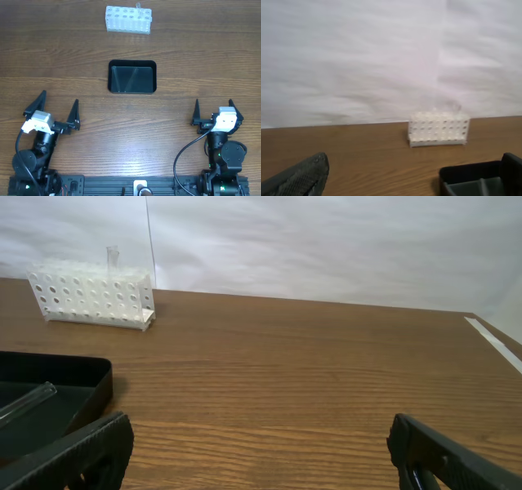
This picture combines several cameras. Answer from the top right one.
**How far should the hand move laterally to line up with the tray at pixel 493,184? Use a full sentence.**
The left/right displacement of the tray at pixel 493,184 relative to the tool tip is 17 cm right.

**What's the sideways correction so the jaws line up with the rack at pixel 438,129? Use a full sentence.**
The lateral move that lines the hand up with the rack at pixel 438,129 is 5 cm right.

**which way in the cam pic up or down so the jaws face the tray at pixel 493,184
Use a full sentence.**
As shown by the wrist cam, the gripper reaches the tray at pixel 493,184 in aim by moving down.

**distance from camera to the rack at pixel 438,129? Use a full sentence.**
Along the camera's viewing axis, the rack at pixel 438,129 is 53 cm out.

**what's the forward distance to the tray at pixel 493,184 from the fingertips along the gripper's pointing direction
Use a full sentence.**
The approach depth from the fingertips to the tray at pixel 493,184 is about 21 cm.

